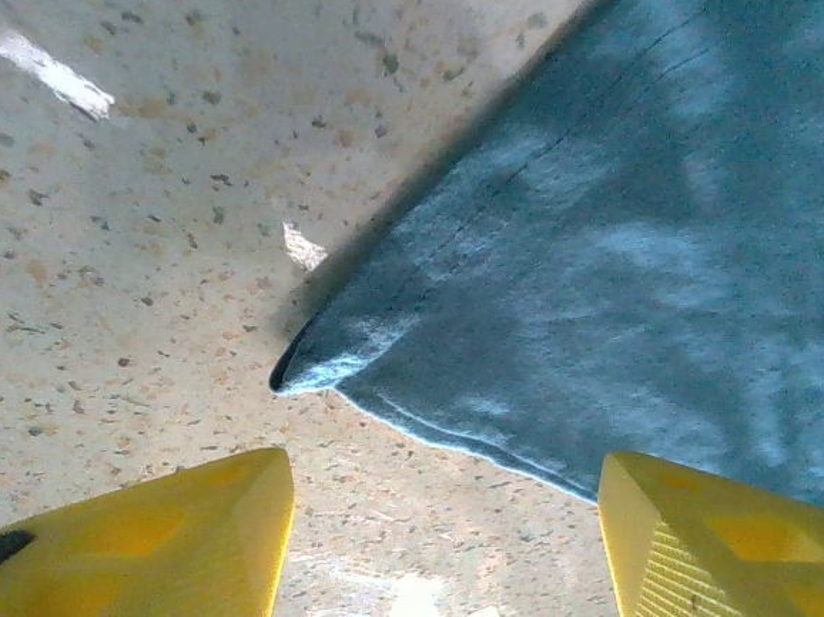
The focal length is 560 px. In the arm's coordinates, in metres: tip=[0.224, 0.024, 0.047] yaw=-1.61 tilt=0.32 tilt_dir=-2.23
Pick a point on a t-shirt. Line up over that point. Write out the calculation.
T-shirt: pixel (623, 261)
Spot straight below the gripper: (404, 338)
Offset right in the picture ≈ 0.052 m
Offset up in the picture ≈ 0.009 m
Picture right, in the arm's axes = (cos(yaw), sin(yaw)) = (cos(-1.61), sin(-1.61)) = (-0.039, -0.999)
Picture up, in the arm's axes = (-sin(yaw), cos(yaw)) = (0.999, -0.039)
Move = offset right × picture right + offset up × picture up = 0.052 × (-0.039, -0.999) + 0.009 × (0.999, -0.039) = (0.007, -0.052) m
Goal = tip + move = (0.224, 0.024) + (0.007, -0.052) = (0.231, -0.028) m
Distance to move = √(0.007² + (-0.052)²) = 0.052 m
Lined up before moving (within 0.02 m)? 0.052 ≥ 0.02, so no
